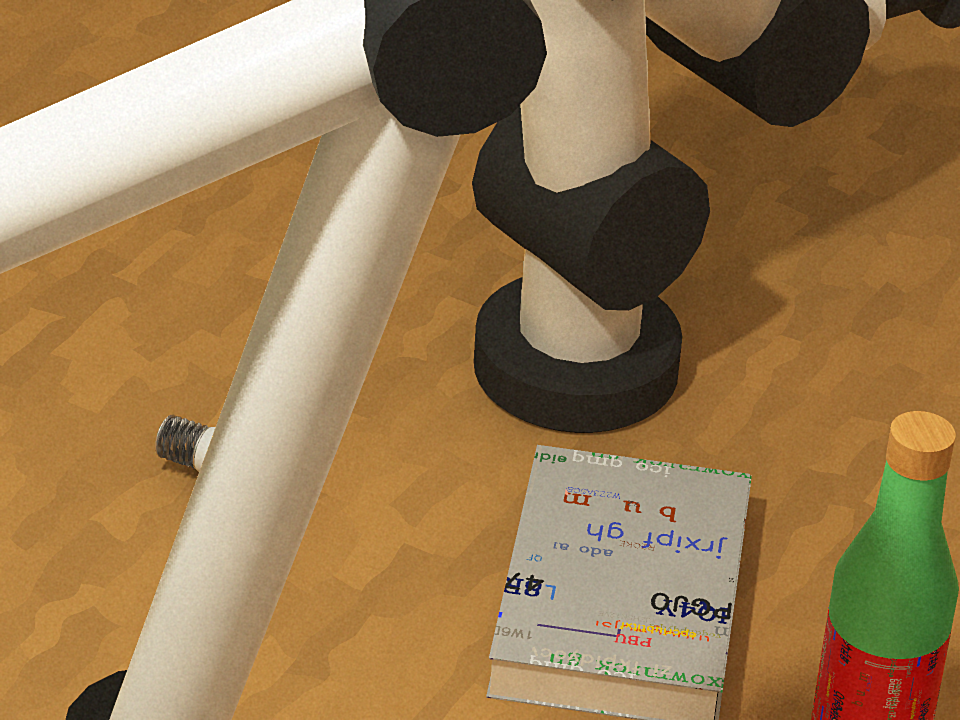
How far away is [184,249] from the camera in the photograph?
1.890 m

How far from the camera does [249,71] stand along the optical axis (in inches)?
44.09

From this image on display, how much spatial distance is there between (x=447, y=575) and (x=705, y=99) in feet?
1.694

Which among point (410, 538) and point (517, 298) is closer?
point (410, 538)

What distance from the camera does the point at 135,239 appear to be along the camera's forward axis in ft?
6.221

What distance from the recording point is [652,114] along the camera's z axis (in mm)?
2037

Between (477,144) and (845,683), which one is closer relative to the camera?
(845,683)

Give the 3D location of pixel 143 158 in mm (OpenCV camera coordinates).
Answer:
(-124, -74, 1126)

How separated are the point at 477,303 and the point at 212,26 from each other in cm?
35.6

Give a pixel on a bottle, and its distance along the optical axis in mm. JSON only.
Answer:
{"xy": [894, 589], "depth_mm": 1441}

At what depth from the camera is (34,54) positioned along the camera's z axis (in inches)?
81.03

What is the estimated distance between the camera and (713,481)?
1.693 metres

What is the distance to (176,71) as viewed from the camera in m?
1.128

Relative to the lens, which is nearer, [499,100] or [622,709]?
[499,100]

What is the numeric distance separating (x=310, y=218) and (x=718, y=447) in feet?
2.082

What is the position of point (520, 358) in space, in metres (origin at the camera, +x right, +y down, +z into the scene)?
(0.023, -0.001, 1.762)

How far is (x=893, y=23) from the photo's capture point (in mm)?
2144

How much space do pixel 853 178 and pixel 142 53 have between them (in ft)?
1.594
